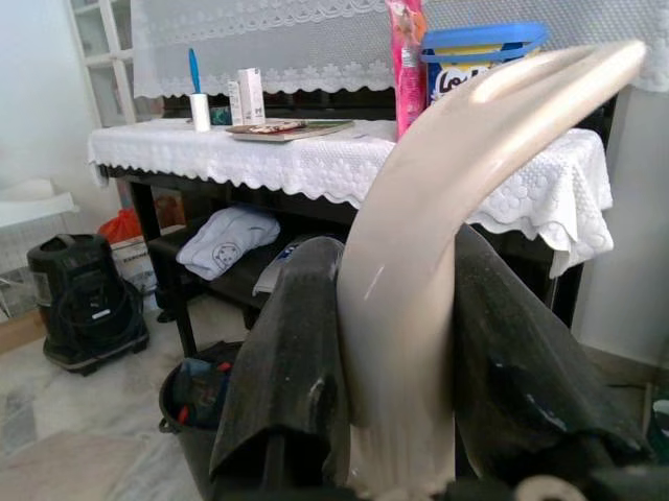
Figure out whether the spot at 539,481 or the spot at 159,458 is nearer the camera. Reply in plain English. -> Should be the spot at 539,481.
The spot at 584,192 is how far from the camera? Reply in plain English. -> Roughly 54.4 cm from the viewpoint.
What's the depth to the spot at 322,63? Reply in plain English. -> About 103.0 cm from the camera.
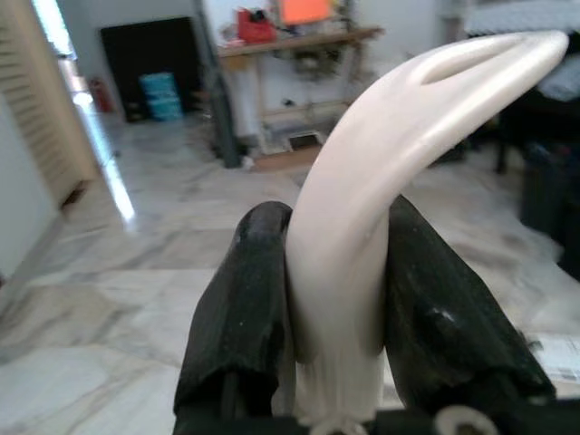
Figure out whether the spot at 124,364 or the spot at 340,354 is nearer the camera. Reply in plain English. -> Should be the spot at 340,354.
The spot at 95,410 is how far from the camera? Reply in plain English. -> Roughly 92.8 cm from the viewpoint.
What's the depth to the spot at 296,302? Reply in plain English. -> About 7.0 cm from the camera.
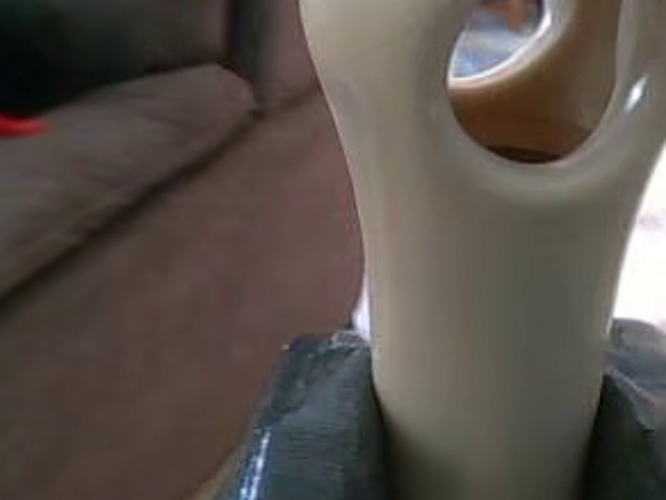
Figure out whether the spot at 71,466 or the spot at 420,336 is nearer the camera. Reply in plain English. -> Should be the spot at 420,336.
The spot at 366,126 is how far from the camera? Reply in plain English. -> Roughly 6.5 cm from the viewpoint.
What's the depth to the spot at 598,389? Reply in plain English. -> About 8.0 cm from the camera.
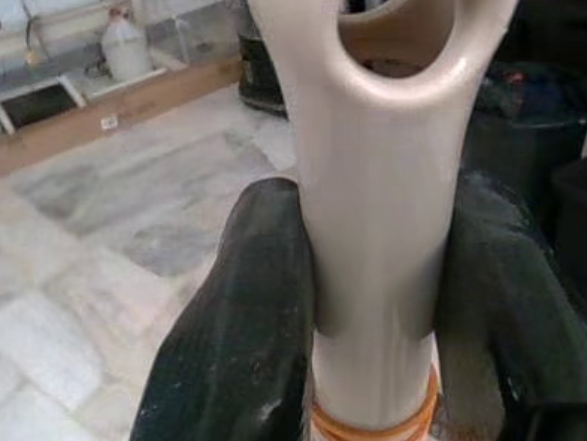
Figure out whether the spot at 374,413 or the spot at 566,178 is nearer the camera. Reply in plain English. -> Should be the spot at 374,413.
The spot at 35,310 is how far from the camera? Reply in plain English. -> Roughly 125.1 cm from the viewpoint.
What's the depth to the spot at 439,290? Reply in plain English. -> About 9.0 cm from the camera.
